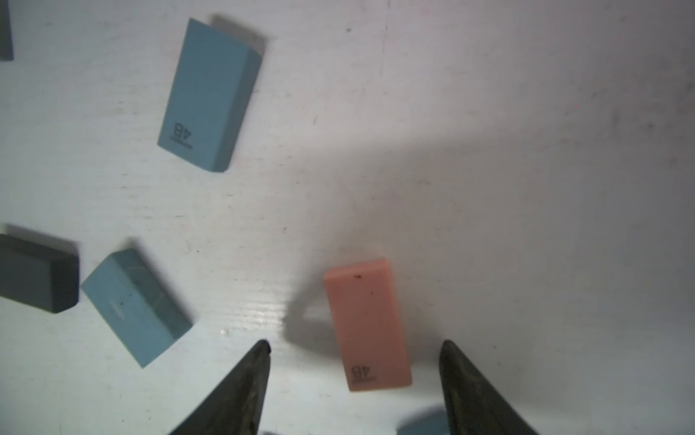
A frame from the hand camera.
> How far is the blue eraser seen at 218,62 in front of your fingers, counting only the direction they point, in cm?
Roughly 3.4 cm.
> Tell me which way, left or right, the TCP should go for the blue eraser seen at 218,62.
Left.
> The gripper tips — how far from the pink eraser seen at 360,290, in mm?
It's 26 mm.
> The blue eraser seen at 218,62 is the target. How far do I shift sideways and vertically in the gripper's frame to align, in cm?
It's 4.6 cm to the left and 9.5 cm up in the gripper's frame.
